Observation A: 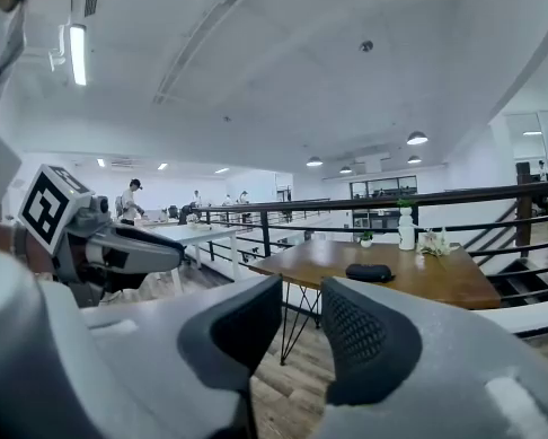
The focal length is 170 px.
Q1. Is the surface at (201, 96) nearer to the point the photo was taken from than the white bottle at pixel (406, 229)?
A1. No

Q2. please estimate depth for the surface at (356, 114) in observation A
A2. 3.29 m

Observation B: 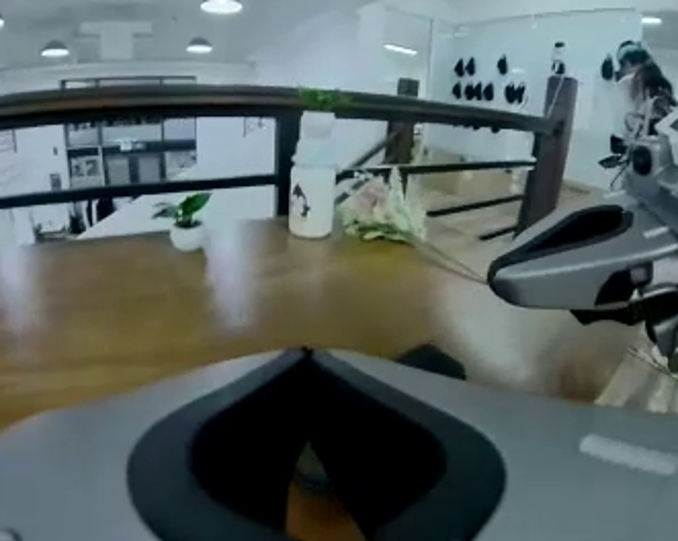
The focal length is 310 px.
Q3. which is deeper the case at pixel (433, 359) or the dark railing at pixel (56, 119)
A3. The dark railing

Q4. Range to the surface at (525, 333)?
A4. 0.36 m

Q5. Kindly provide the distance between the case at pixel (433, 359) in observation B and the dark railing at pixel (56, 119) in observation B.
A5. 0.73 m

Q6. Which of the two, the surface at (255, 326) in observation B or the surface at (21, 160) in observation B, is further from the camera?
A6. The surface at (21, 160) in observation B

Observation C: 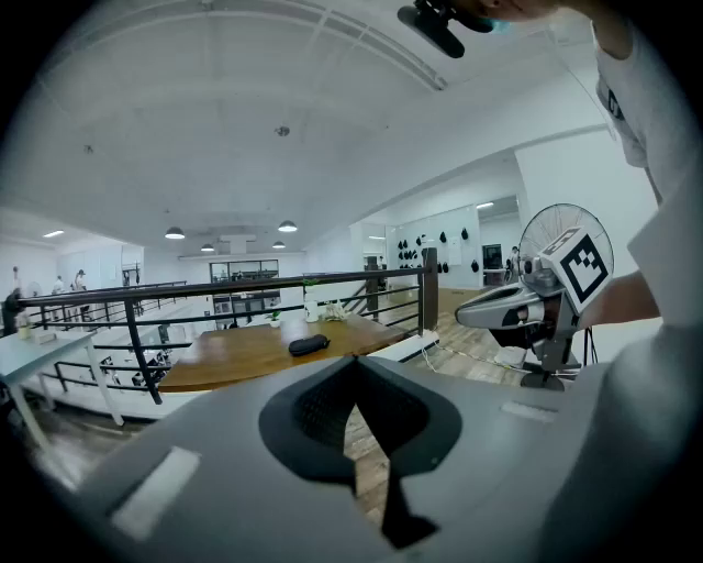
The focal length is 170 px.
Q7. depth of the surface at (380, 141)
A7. 2.35 m

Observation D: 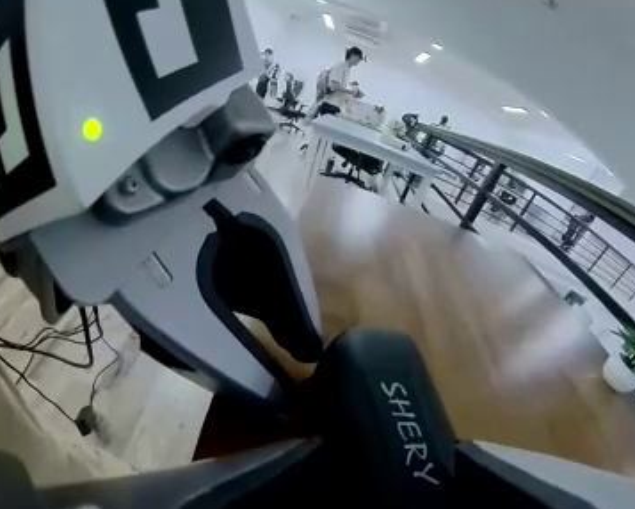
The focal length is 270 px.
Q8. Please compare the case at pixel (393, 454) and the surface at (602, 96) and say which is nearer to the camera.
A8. The case at pixel (393, 454)

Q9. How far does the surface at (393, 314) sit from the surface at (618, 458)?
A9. 0.29 m

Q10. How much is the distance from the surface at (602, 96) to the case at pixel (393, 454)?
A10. 4.30 m

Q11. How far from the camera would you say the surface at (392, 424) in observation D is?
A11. 0.09 m

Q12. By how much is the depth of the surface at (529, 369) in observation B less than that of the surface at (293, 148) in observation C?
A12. 2.15 m

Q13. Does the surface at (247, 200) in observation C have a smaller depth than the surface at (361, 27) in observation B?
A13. No

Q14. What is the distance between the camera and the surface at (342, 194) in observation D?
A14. 0.51 m

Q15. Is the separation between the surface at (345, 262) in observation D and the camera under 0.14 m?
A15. No

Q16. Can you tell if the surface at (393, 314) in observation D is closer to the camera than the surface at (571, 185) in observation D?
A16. Yes

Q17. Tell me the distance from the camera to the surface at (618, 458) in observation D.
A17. 0.11 m

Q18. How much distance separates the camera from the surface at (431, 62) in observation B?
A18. 3.47 m

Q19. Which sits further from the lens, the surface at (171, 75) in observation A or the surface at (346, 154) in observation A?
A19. The surface at (346, 154) in observation A

